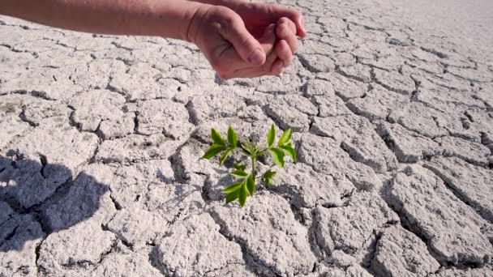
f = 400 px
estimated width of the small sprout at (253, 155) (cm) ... 12
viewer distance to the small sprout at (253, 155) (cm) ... 55
